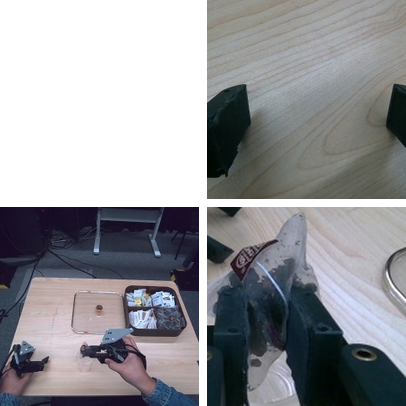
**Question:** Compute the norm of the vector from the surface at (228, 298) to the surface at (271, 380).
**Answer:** About 0.155 metres

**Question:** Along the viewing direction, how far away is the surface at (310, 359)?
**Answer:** About 0.079 metres

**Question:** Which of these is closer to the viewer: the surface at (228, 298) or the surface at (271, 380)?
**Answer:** The surface at (228, 298)

